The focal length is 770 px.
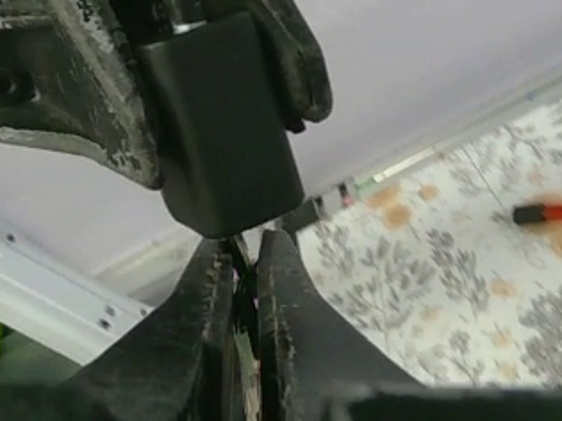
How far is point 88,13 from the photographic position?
0.364 ft

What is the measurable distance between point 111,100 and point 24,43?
5.5cm

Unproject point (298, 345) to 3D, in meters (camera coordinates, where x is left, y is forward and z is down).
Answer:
(-0.002, 0.089, 0.015)

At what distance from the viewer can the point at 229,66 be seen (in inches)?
4.36

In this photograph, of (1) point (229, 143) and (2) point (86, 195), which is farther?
(2) point (86, 195)

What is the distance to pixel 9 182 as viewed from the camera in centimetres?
84.8

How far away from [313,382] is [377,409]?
0.145 ft

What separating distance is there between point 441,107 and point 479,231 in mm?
203

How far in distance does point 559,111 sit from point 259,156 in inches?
26.66

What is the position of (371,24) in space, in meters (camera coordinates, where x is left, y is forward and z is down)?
(-0.091, 0.768, -0.188)

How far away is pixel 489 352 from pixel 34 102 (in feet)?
1.734

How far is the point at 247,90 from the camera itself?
11.3 cm

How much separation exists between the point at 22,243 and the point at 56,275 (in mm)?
32

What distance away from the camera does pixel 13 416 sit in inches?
1.35

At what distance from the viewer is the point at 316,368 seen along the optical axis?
8.2 centimetres

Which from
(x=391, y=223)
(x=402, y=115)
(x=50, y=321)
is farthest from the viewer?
(x=402, y=115)

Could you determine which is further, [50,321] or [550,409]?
[50,321]

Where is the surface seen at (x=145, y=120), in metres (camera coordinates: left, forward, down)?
(0.020, 0.110, -0.013)

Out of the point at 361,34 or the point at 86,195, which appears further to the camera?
the point at 86,195

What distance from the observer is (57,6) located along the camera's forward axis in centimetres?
11.5

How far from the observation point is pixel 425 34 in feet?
2.570

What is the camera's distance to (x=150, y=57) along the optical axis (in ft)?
0.355

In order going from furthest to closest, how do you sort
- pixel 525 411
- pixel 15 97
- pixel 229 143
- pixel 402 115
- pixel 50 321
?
1. pixel 402 115
2. pixel 50 321
3. pixel 15 97
4. pixel 229 143
5. pixel 525 411
